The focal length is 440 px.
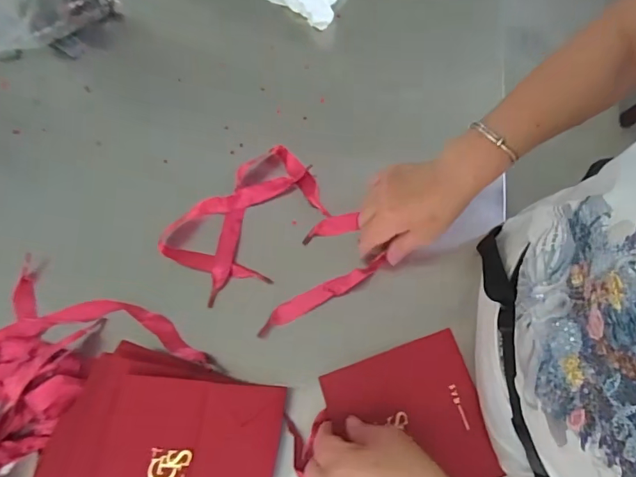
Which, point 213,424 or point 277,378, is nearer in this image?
point 213,424

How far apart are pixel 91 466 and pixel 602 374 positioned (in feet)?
1.393

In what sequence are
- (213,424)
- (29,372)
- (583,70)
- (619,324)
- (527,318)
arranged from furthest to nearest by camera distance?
(29,372)
(213,424)
(583,70)
(527,318)
(619,324)

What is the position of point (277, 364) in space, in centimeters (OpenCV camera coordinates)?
(-3.8, 13.4, 48.7)

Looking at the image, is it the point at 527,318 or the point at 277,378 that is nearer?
the point at 527,318

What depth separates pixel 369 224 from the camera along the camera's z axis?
0.427 meters

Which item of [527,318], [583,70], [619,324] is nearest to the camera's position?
[619,324]

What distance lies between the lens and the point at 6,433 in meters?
0.481

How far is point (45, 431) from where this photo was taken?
479 millimetres

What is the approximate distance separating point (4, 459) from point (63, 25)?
1.682 feet

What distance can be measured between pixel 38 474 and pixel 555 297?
0.484 meters

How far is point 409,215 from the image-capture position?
407mm

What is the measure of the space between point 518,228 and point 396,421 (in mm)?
217

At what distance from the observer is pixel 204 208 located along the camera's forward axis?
1.750ft

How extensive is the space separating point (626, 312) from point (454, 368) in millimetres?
241

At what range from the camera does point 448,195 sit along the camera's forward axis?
0.396 meters

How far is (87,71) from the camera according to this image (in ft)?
2.071

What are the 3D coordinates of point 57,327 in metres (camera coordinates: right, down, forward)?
(-0.266, 0.093, 0.519)

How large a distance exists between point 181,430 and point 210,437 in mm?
26

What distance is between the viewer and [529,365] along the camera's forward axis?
0.959 feet

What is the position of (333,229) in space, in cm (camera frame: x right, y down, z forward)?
(2.2, -1.0, 50.3)

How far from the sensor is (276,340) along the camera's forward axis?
49.9cm
